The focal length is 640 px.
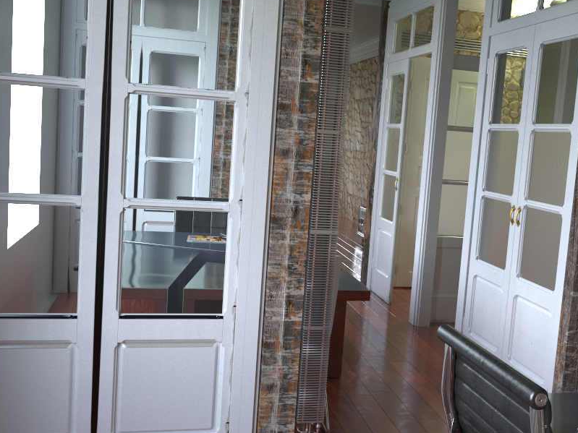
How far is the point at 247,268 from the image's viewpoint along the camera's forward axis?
256 centimetres

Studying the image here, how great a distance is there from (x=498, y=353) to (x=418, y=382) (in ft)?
1.69

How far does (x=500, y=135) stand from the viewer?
393 centimetres

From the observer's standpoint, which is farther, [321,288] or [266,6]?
[321,288]

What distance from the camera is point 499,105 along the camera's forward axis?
3.95 metres

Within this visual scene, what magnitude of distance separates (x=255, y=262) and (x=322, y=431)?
1.15m

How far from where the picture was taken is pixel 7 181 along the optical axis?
2.37 meters

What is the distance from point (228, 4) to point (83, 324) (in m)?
1.34

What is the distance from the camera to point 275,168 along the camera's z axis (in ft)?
8.23

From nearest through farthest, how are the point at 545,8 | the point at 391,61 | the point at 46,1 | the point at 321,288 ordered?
1. the point at 46,1
2. the point at 321,288
3. the point at 545,8
4. the point at 391,61

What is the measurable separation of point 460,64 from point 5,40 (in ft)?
11.9

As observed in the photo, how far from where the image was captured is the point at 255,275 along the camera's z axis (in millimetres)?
2566

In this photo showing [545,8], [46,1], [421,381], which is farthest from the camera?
[421,381]

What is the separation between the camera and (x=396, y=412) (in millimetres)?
3499

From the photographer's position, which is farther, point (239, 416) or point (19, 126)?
point (239, 416)

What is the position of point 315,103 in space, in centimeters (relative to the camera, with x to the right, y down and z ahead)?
(10, -45, 250)

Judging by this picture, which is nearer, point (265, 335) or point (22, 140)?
point (22, 140)

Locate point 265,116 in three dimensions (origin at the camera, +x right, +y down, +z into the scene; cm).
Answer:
(-9, -39, 248)

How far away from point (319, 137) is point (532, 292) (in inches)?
69.1

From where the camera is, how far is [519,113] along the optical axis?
3.72 meters

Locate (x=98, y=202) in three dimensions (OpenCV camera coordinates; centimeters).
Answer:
(-71, -5, 242)

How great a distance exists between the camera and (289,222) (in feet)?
8.36

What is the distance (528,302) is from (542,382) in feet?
1.44
